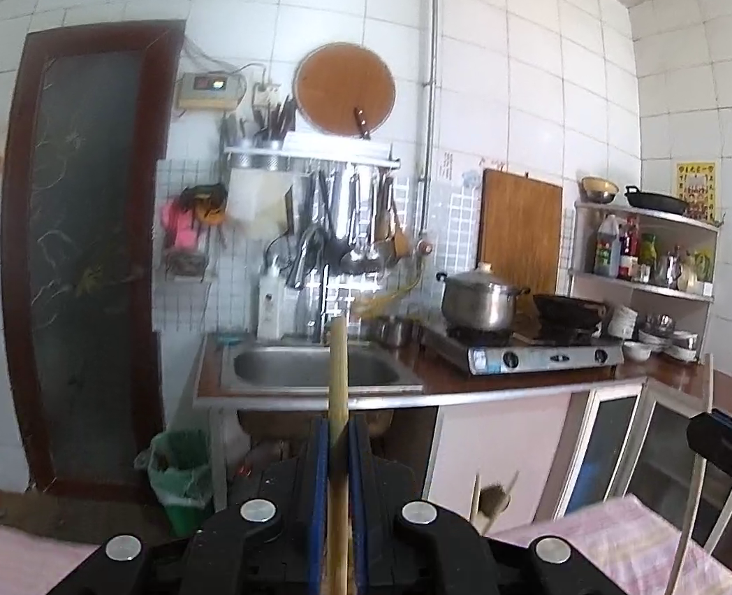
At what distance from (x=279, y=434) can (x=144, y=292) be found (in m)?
0.724

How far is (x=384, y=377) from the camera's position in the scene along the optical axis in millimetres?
1157

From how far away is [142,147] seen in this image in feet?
4.167

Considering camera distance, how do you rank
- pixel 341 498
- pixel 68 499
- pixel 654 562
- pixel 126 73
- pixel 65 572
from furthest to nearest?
pixel 68 499 → pixel 126 73 → pixel 654 562 → pixel 65 572 → pixel 341 498

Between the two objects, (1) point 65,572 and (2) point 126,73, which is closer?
(1) point 65,572

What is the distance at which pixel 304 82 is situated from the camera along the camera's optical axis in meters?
1.372

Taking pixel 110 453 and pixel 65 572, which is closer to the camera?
pixel 65 572

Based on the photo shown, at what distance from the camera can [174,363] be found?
1411 mm

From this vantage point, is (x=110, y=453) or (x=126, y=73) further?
(x=110, y=453)

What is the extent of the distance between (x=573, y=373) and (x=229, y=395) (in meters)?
1.059

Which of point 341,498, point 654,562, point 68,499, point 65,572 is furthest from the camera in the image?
point 68,499

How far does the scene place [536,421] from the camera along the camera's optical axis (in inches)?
50.18

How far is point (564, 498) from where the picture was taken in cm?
132.8

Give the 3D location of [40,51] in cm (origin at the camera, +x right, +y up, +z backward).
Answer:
(-117.8, 94.8, -106.0)

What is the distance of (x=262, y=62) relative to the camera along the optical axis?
4.381 ft

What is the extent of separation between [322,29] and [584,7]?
1506mm

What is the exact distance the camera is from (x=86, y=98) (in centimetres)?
117.8

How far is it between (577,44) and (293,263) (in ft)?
5.935

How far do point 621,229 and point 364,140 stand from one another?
1230 mm

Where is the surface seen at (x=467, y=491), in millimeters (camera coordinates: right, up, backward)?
(328, -604, -1235)

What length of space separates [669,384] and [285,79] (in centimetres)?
176.2

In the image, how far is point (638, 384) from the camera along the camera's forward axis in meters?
1.352

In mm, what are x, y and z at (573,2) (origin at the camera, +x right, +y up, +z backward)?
(1122, 1567, -1692)
